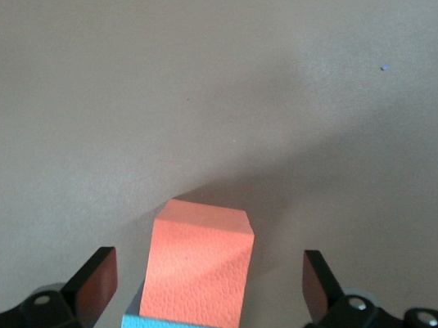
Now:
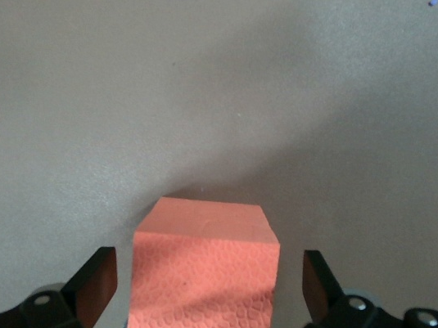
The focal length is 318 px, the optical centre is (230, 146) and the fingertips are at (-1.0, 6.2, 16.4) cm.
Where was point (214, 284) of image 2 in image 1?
[206, 260]
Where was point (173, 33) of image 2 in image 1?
[188, 75]
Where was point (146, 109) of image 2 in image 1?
[163, 131]
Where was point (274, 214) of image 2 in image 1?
[255, 217]
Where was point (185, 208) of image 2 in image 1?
[189, 208]
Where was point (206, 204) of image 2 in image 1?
[204, 206]
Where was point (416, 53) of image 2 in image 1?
[370, 104]
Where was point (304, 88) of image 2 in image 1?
[284, 124]
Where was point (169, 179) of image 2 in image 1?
[177, 185]
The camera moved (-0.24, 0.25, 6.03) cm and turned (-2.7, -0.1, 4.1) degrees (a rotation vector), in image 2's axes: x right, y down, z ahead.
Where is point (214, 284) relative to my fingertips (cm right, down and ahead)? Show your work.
Match in image 1: (206, 260)
Lens distortion: small
With the camera's turn undone = (206, 260) rotated by (2.7, 0.1, -4.1) degrees = (214, 245)
Parallax in y = 245 - 284 = -39 px
Pixels from centre = 245 - 146 = 99 px
Depth = (focal length · move down - pixels from centre · move ahead) / parallax = (318 · 0.25 - 99 · 6.03) / (-39) = (79.5 - 596.97) / (-39) = -517.47 / (-39) = 13.3 cm
Right of the camera = (x - centre x) · depth / focal length = (214 - 230) · 13.3 / 318 = -0.7 cm
Down from the camera = (y - centre y) · depth / focal length = (284 - 146) · 13.3 / 318 = 5.8 cm
Offset = (right, down, depth) - fingertips = (-0.7, 5.8, 13.3) - (-1.0, 6.2, 16.4) = (0.3, -0.4, -3.1) cm
Between the fingers? maybe
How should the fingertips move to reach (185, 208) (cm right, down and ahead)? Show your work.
Match in image 1: (189, 208)
Lens distortion: small
With the camera's turn undone = (189, 208) rotated by (2.7, 0.1, -4.1) degrees = (194, 195)
Parallax in y = 195 - 208 = -13 px
Pixels from centre = 195 - 146 = 49 px
Depth = (focal length · move down - pixels from centre · move ahead) / parallax = (318 · 0.25 - 49 · 6.03) / (-13) = (79.5 - 295.47) / (-13) = -215.97 / (-13) = 16.6 cm
Right of the camera = (x - centre x) · depth / focal length = (185 - 230) · 16.6 / 318 = -2.3 cm
Down from the camera = (y - centre y) · depth / focal length = (208 - 146) · 16.6 / 318 = 3.2 cm
Offset = (right, down, depth) - fingertips = (-2.3, 3.2, 16.6) - (-1.0, 6.2, 16.4) = (-1.3, -3.0, 0.2) cm
Between the fingers? no
